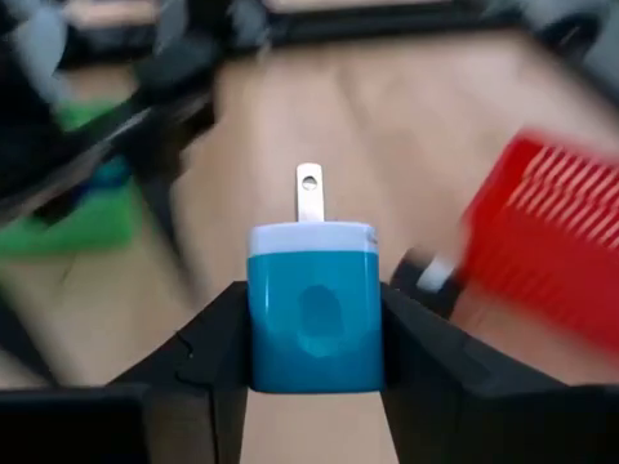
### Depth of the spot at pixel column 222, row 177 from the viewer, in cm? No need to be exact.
34cm

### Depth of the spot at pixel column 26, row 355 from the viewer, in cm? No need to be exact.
14cm

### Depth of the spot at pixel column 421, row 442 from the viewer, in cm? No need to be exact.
7cm

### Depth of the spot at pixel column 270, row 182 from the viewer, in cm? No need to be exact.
34cm

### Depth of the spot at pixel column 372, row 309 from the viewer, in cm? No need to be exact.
8cm

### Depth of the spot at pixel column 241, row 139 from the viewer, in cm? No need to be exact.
37cm

